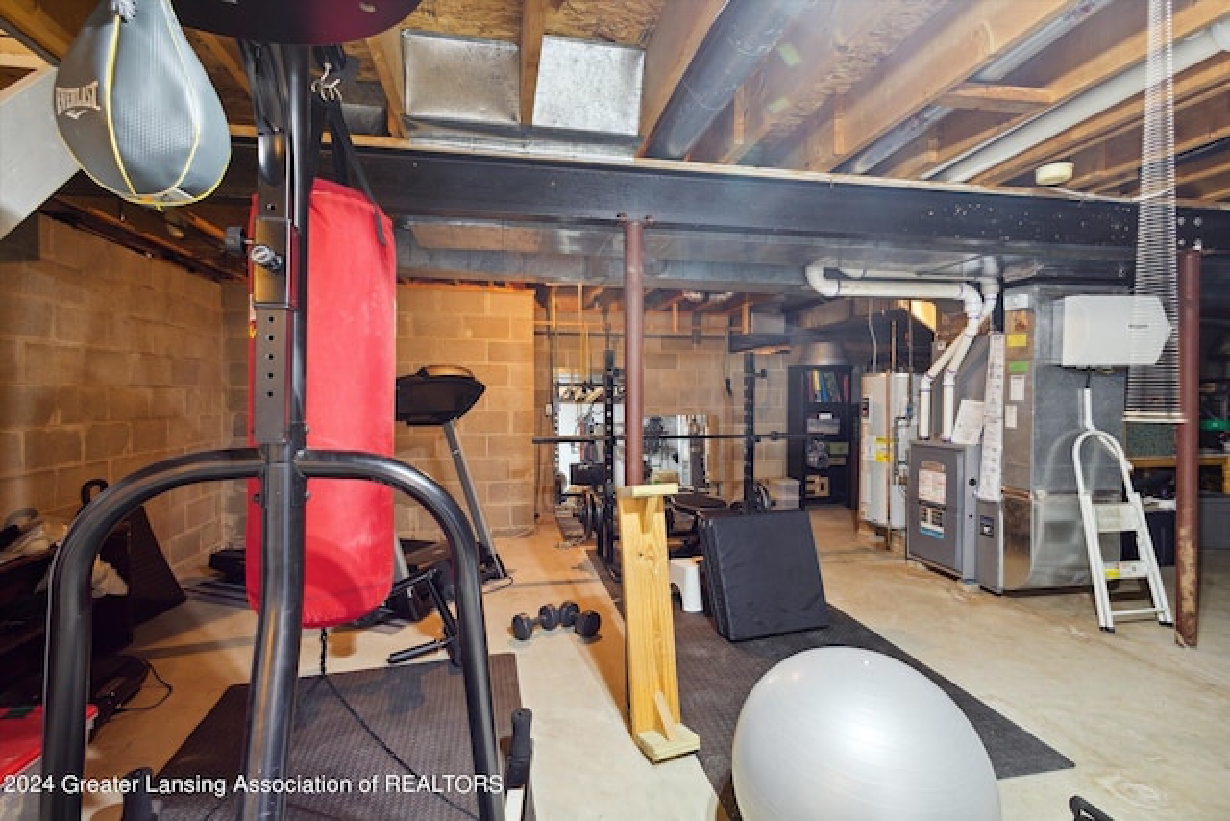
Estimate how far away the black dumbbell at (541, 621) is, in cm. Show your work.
Opposite edges: (510, 631), (559, 614)
True span ≈ 28.6 cm
Apparent span = sqrt((559 - 510)^2 + (631 - 614)^2) = 52 px
Focal length ≈ 550 px
Depth = focal length * true span / apparent span = 550 * 28.6 / 52 = 302.5 cm
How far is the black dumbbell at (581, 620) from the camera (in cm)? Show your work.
Opposite edges: (557, 608), (600, 630)
True span ≈ 25.8 cm
Apparent span = sqrt((600 - 557)^2 + (630 - 608)^2) = 48 px
Depth = focal length * true span / apparent span = 550 * 25.8 / 48 = 295.6 cm
